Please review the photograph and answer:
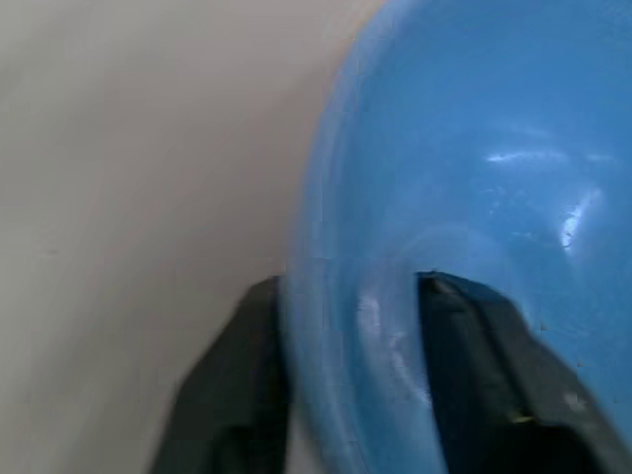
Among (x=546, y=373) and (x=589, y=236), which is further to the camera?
(x=589, y=236)

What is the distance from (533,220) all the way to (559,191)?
1.2cm

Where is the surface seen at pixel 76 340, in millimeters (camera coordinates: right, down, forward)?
(-55, 24, 102)

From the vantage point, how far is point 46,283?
0.104 m

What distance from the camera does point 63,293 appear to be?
104mm

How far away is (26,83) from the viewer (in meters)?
0.113

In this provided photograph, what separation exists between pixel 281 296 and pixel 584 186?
0.110 metres

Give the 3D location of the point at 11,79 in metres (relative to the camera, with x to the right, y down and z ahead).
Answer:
(-0.076, -0.040, 0.112)

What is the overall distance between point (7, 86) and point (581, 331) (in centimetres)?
17.1

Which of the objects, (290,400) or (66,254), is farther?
(66,254)

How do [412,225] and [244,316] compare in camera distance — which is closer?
[244,316]

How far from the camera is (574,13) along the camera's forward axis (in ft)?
0.334

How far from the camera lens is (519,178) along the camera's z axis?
0.133 meters

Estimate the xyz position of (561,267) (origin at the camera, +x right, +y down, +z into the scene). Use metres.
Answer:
(0.074, 0.009, 0.135)

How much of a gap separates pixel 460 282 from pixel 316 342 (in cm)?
2.9

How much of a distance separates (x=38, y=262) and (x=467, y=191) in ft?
0.371

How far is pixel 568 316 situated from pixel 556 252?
0.019m

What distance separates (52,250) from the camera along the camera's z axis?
0.106 meters

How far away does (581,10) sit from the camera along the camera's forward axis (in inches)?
4.00

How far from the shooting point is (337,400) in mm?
70

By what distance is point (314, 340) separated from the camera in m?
0.071
